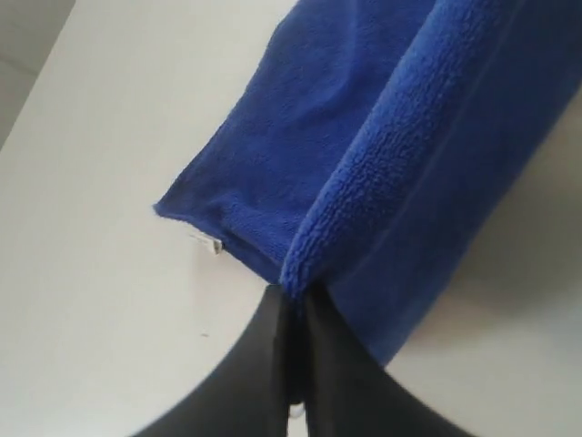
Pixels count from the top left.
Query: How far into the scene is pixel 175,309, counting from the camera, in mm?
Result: 323 millimetres
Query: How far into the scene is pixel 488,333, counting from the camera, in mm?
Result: 222 millimetres
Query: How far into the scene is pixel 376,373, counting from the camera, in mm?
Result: 76 millimetres
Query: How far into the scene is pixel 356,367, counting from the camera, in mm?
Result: 78 millimetres
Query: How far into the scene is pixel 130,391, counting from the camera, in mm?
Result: 321 millimetres
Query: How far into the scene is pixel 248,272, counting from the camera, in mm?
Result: 300 millimetres
